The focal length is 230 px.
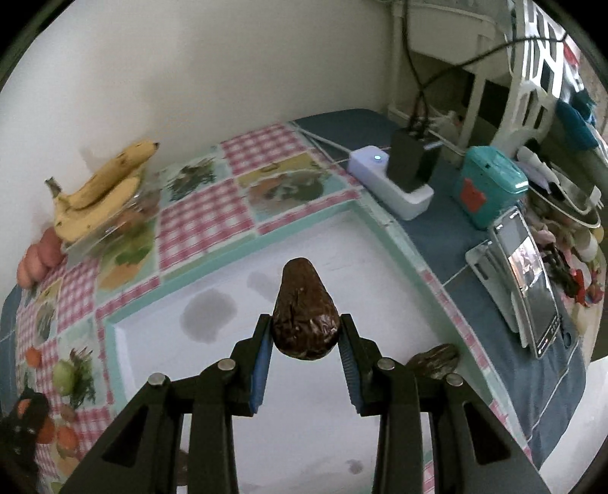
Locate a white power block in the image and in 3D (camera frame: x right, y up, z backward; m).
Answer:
(393, 192), at (0.104, 0.078, -0.245)

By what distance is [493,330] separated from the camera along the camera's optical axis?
17.1 centimetres

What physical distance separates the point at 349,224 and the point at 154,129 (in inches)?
14.51

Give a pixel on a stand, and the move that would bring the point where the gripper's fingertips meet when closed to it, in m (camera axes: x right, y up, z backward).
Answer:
(496, 283), offset (0.214, 0.012, -0.064)

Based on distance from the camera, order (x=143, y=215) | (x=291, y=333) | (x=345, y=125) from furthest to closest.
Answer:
(x=345, y=125)
(x=143, y=215)
(x=291, y=333)

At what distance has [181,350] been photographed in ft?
0.610

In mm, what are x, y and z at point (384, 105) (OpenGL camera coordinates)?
(194, 371, -441)

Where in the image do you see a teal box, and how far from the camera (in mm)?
(490, 186), 191 mm

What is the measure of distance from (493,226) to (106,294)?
1.467 ft

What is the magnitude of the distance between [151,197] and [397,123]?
0.490m

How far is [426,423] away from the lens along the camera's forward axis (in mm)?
138

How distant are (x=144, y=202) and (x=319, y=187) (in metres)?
0.234

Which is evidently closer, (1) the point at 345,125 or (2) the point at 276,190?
(2) the point at 276,190

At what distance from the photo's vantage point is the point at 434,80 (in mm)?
332

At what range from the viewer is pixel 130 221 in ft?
0.836

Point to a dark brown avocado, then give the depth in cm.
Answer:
(305,310), 10.5 cm

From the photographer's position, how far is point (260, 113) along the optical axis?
0.367 meters

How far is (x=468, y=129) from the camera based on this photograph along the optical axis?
27.8cm

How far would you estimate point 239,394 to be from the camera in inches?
2.53

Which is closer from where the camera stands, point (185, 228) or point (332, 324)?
point (332, 324)

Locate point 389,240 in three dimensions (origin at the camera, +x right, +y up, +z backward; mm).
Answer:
(78, 18, -200)
